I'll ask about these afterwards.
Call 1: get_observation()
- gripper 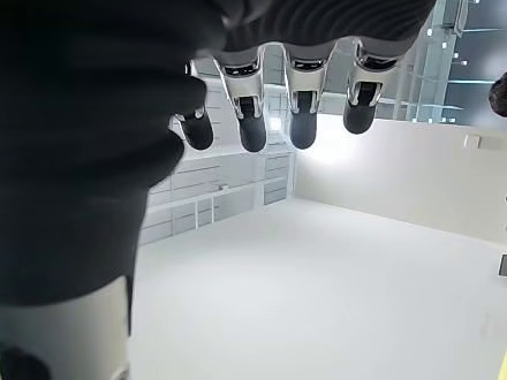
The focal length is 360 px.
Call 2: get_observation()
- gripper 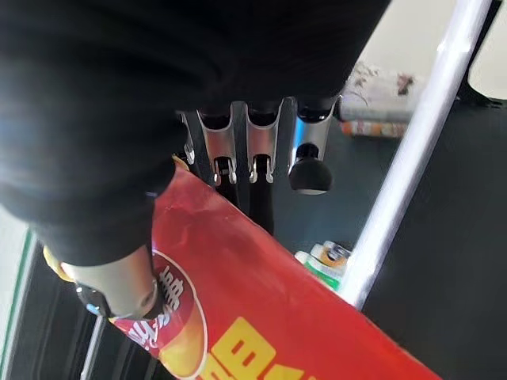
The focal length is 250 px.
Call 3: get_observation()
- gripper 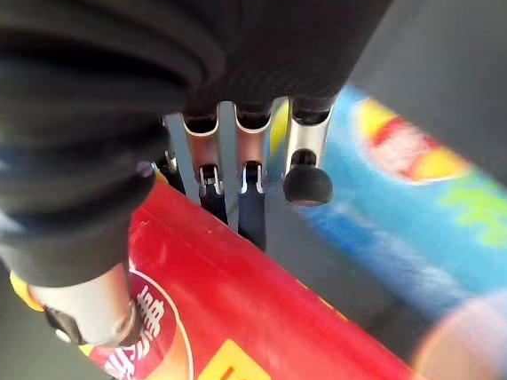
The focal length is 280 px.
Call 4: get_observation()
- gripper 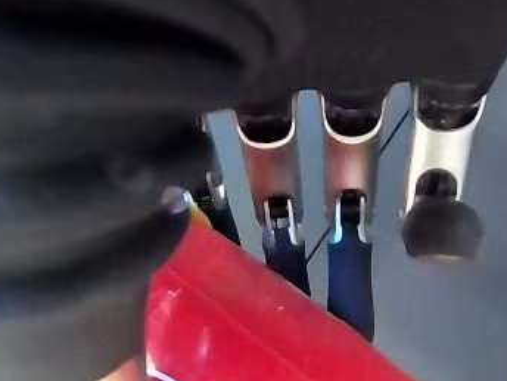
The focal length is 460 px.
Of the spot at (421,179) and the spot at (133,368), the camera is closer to the spot at (133,368).
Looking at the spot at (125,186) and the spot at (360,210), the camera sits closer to the spot at (125,186).
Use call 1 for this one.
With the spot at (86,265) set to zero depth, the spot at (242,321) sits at 143.8cm.
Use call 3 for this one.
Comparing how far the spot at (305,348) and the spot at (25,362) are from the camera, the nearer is the spot at (305,348).
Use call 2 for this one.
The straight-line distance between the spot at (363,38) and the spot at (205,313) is 10.6cm.
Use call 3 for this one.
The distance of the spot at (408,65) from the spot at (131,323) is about 33.4cm.
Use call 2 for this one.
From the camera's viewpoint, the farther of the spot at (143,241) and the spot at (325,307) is the spot at (325,307).
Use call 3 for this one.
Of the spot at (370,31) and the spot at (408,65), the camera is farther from the spot at (408,65).
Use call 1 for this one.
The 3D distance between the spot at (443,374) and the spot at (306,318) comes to 53.3cm.
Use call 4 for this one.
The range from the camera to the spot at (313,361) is 10.8cm.
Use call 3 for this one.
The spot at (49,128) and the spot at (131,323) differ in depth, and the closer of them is the spot at (49,128).
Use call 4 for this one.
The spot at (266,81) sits 6.5cm from the camera.
